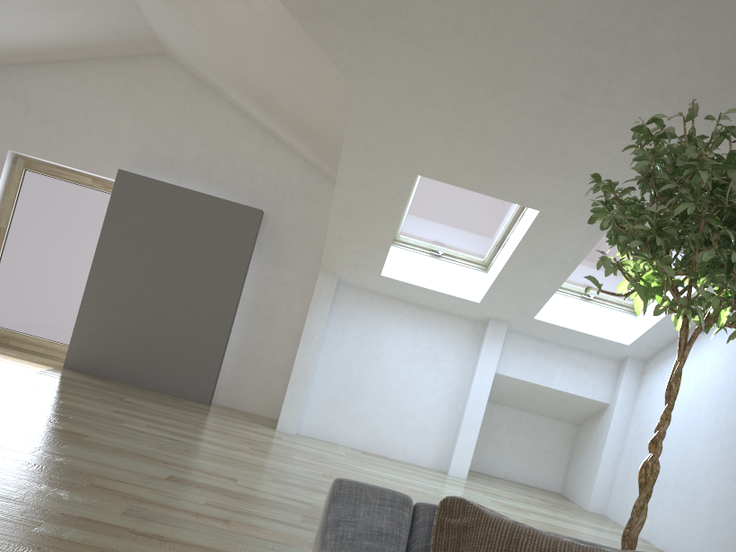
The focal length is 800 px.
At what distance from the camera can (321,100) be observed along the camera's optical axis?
6.63m

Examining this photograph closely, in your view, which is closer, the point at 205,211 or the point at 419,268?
the point at 419,268

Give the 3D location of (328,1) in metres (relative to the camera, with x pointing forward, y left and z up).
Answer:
(5.11, 0.23, 1.68)

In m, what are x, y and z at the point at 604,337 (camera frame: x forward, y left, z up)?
(8.14, -2.46, -0.64)

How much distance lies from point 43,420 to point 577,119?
4.12 m

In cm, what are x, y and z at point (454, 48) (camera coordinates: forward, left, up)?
(518, -55, 143)

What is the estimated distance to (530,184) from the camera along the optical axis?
6.19m

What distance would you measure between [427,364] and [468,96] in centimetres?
363

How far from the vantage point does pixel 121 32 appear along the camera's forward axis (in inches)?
346

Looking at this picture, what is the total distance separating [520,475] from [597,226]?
3.90 metres

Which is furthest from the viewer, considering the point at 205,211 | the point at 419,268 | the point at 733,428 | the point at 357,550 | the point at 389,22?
the point at 205,211

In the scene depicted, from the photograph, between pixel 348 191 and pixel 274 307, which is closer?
pixel 348 191

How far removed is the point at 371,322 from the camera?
8.45 metres

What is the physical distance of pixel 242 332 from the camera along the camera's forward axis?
9.23 meters

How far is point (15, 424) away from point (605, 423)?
5920 mm

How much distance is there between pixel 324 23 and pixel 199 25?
2.32 m

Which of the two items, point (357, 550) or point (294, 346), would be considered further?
point (294, 346)

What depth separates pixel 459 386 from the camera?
8432mm

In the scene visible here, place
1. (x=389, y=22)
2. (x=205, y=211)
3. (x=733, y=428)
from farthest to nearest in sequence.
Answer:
(x=205, y=211), (x=733, y=428), (x=389, y=22)

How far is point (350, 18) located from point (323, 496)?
121 inches

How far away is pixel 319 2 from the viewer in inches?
202

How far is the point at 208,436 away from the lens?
6.56 m

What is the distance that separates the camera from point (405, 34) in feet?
17.0
